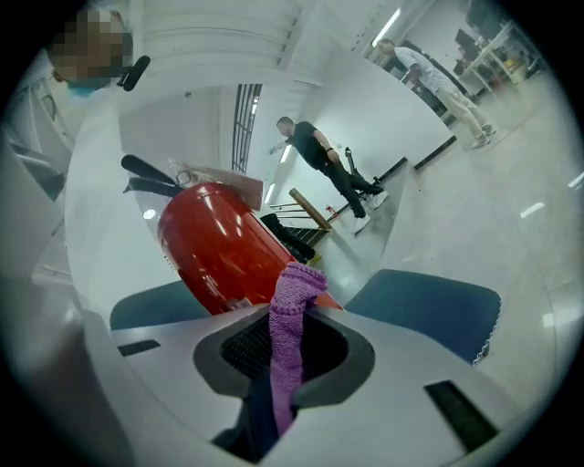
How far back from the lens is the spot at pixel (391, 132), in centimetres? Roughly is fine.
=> 182 cm
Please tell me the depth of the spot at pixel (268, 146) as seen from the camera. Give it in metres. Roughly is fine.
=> 2.74 m
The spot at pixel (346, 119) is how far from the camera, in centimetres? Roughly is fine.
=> 217 cm
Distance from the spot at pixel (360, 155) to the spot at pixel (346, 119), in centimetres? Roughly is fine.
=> 81 cm
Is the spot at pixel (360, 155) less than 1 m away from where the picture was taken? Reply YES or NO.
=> NO
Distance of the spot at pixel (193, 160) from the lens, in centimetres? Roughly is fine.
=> 421 cm
